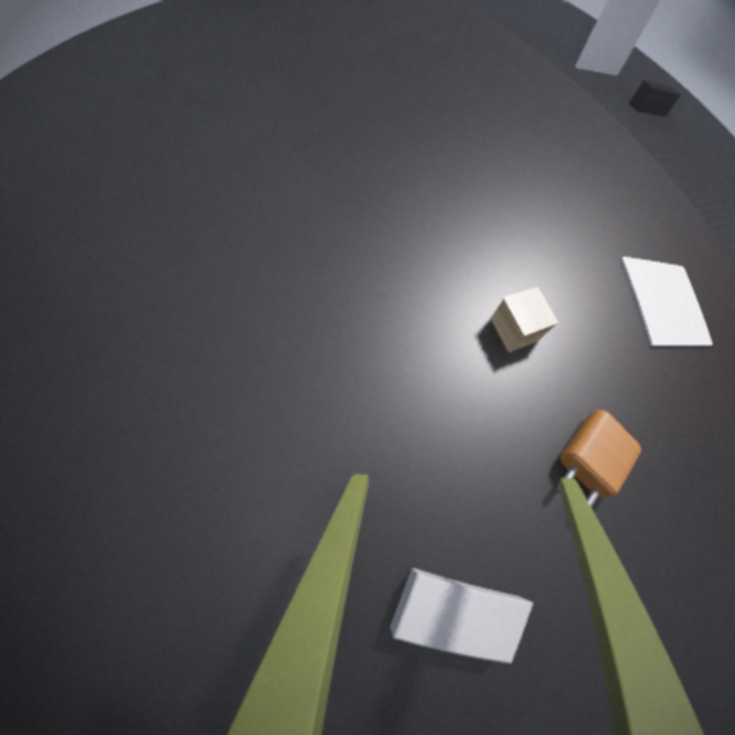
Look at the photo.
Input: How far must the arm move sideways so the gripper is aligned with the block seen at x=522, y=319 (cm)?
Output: 3.5 centimetres to the right
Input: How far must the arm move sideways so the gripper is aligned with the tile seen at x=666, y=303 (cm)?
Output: 17.0 centimetres to the right
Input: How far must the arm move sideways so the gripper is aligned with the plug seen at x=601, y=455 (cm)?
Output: 7.8 centimetres to the right
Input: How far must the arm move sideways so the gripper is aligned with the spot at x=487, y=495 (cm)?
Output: 1.7 centimetres to the right
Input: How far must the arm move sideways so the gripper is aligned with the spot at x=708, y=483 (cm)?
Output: 18.6 centimetres to the right
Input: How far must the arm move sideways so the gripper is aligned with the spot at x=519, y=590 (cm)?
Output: 3.6 centimetres to the right
